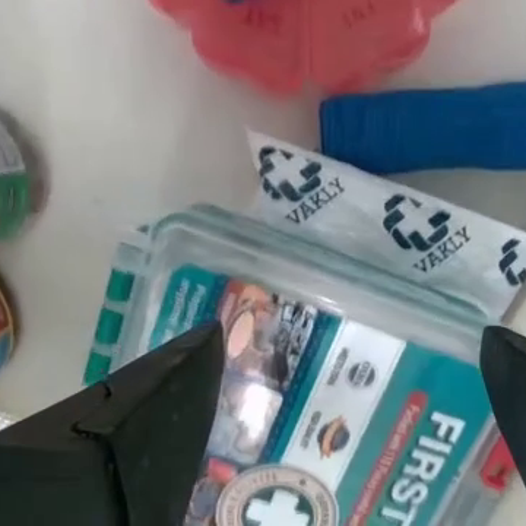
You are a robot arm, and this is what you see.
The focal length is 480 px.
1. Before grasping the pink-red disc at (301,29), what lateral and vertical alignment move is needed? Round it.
I'd say 2 cm to the left and 8 cm up.
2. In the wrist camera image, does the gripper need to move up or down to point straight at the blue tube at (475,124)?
Looks like up.
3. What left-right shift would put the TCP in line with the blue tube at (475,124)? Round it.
5 cm to the right, roughly.
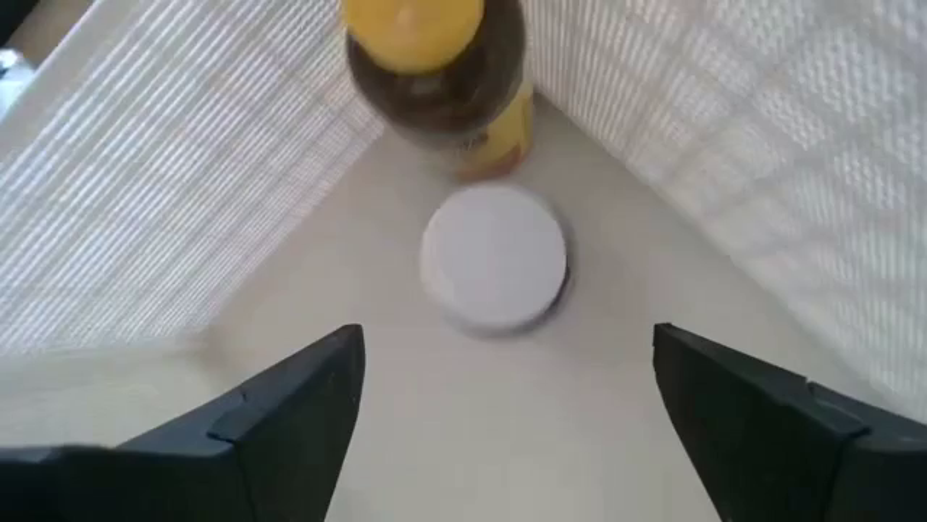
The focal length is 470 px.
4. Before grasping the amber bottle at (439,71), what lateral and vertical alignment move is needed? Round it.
I'd say 2 cm to the left and 6 cm up.
